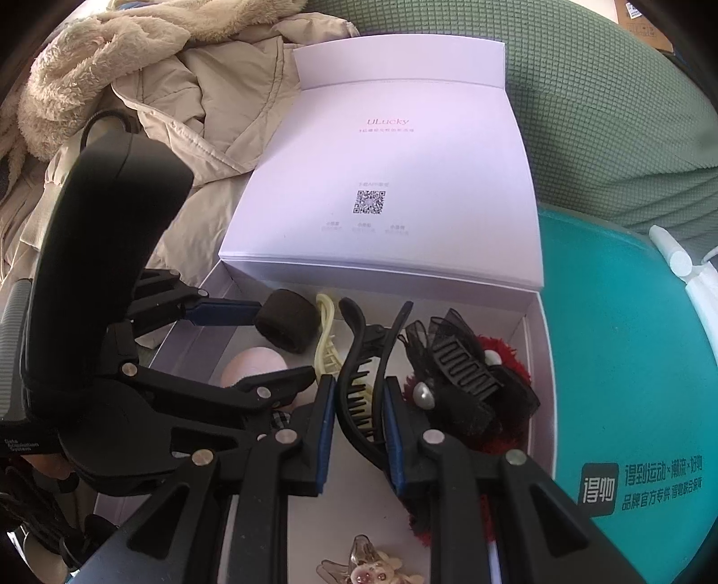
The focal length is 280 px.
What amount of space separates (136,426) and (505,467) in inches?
4.53

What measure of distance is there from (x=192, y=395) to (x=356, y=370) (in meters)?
0.070

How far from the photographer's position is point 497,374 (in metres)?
0.099

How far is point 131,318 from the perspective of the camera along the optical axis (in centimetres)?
10.5

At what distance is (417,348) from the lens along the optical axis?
115 mm

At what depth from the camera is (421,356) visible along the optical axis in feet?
0.366

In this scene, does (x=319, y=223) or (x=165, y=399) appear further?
(x=319, y=223)

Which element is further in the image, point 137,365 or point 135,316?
point 135,316

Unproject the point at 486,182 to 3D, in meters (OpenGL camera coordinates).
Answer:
(0.087, 0.085, -0.155)

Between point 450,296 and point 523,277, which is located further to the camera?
point 450,296

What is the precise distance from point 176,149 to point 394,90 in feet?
0.682

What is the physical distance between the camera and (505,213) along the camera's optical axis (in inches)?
5.80

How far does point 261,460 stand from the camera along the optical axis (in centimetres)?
6.5

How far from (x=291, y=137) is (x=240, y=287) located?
143mm

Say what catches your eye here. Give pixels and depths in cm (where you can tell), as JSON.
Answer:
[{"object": "open lid", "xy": [395, 180], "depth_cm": 17.0}, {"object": "black mesh bow clip", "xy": [467, 373]}]

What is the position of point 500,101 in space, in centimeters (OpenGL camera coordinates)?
(13.4, 19.5, -17.5)

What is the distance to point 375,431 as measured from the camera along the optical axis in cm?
10.2

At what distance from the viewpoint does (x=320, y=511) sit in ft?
0.410
